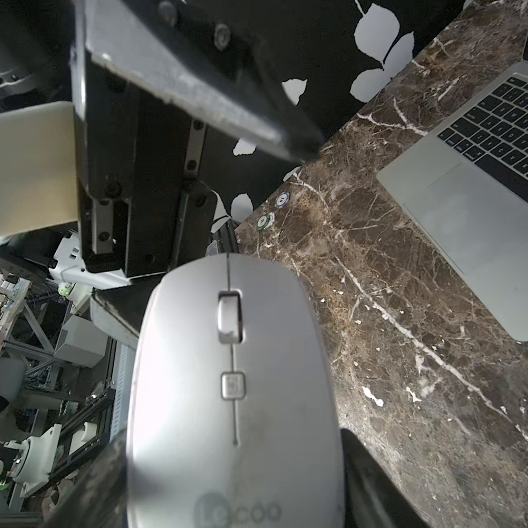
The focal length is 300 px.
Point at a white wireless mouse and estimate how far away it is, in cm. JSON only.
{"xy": [234, 438], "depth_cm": 8.1}
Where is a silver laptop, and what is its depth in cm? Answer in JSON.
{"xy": [527, 184], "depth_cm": 33.4}
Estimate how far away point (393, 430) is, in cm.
33.2
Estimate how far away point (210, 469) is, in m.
0.077
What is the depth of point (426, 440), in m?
0.307
